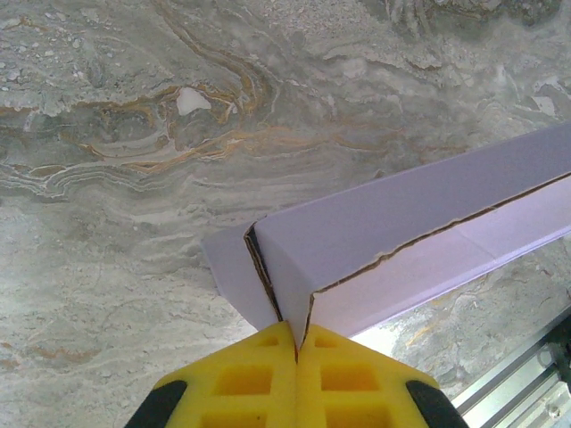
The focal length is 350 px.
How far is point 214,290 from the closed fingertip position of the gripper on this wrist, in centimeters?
14.5

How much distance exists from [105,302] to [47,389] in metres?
0.053

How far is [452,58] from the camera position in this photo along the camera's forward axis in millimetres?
321

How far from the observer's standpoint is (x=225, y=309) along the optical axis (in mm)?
229

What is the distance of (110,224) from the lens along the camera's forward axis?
208 millimetres

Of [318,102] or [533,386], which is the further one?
[533,386]

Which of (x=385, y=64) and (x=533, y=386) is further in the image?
(x=533, y=386)

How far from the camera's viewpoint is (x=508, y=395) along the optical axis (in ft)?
1.052

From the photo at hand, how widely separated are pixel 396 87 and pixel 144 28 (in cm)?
19.7

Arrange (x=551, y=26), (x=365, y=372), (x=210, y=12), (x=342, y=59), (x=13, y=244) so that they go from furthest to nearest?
(x=551, y=26) > (x=342, y=59) > (x=210, y=12) > (x=13, y=244) > (x=365, y=372)

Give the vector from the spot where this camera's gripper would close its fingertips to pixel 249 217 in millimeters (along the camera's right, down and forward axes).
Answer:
(-29, -33, 147)

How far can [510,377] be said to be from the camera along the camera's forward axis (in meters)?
0.323

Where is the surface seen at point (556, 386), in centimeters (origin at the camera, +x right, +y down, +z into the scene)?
(26.6, 17.2, 34.6)

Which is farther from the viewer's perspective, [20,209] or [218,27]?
[218,27]

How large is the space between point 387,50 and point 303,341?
0.929ft

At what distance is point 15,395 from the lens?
186 millimetres

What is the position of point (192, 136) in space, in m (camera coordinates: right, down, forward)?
(-0.064, -0.051, 0.229)

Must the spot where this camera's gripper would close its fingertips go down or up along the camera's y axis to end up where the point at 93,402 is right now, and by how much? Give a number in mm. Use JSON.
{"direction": "down", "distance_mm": 73}

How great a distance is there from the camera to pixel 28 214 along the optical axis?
0.193 meters

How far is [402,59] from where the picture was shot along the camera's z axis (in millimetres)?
298

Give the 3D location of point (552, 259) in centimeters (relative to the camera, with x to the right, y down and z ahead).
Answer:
(26.9, 4.6, 35.5)

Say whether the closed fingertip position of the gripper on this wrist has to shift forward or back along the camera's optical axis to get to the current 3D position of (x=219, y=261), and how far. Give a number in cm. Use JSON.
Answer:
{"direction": "forward", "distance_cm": 12.2}

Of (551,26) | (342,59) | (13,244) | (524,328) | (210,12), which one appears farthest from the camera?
(551,26)

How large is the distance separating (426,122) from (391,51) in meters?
0.068

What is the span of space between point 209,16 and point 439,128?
209mm

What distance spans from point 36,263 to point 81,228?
0.029 meters

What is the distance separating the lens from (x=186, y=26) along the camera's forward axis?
9.12 inches
